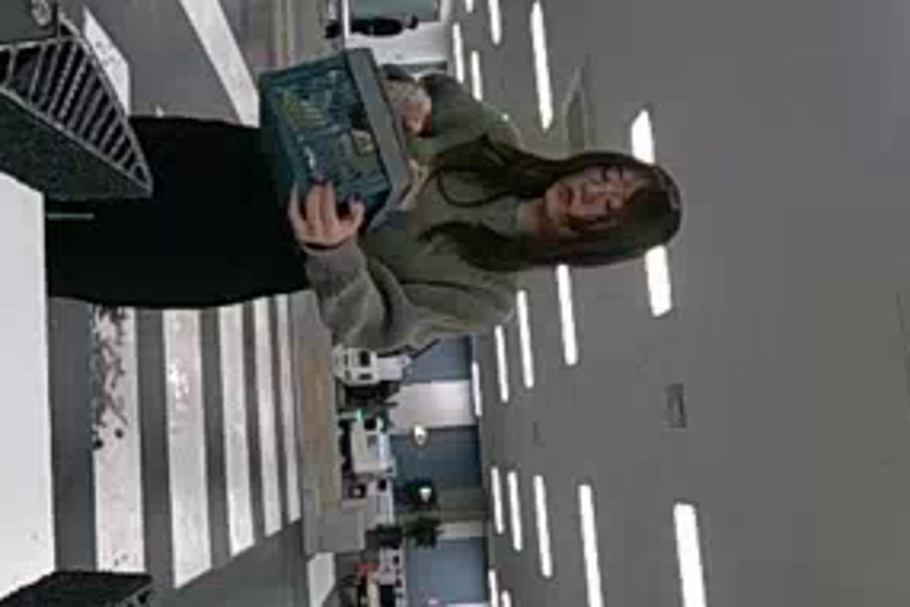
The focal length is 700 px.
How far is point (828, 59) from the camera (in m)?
2.51
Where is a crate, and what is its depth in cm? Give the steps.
Pixel: (330, 119)
Endpoints: (315, 62), (350, 202)
Span in pixels = sqrt((350 - 315)^2 + (202 - 62)^2) = 144 px
Real span: about 21.3 cm
Distance from the camera = focal length * real span / span in pixels = 700 * 21.3 / 144 = 103.5 cm
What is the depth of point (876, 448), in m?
2.40
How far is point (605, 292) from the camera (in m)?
5.50
